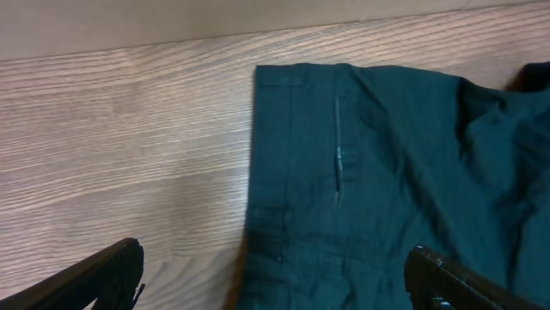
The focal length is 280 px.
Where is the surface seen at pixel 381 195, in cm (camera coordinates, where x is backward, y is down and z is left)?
(-33.1, 4.8, -12.6)

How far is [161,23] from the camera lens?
296 mm

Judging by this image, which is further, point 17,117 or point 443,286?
point 17,117

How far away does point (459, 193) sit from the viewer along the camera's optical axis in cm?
33.5

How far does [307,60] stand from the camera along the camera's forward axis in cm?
35.0

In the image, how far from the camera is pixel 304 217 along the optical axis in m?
0.322

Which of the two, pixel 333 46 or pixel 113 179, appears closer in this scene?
pixel 113 179

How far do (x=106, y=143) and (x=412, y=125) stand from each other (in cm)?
36.4

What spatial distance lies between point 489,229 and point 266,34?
0.359m

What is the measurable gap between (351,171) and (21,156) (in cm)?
37.8

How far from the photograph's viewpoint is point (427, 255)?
0.275 ft

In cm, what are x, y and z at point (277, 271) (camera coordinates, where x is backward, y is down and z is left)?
(-31.1, 12.9, -0.1)

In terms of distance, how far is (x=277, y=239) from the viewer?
316 millimetres

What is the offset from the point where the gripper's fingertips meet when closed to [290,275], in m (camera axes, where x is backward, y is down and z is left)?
(-0.216, 0.100, -0.018)

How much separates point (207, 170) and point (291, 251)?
134 millimetres

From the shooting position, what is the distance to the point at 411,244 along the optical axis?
0.325m

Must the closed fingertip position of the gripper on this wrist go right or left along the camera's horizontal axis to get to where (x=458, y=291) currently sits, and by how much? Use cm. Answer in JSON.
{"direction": "right", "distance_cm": 4.7}

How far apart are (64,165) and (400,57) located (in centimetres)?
42.6

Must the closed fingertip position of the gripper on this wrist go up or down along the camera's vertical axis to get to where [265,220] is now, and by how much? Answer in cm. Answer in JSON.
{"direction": "down", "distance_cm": 4.0}

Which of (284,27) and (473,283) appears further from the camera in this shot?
(284,27)

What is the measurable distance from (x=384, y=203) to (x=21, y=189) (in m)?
0.411

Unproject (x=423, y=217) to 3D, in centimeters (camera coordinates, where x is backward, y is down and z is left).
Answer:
(-33.0, 7.3, -17.5)

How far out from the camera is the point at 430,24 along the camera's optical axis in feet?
1.212

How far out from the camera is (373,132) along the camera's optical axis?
1.113 ft

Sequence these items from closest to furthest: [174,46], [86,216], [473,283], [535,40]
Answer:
[473,283] < [86,216] < [174,46] < [535,40]

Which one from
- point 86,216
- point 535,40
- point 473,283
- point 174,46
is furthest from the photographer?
point 535,40

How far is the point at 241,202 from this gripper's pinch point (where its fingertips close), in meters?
0.230
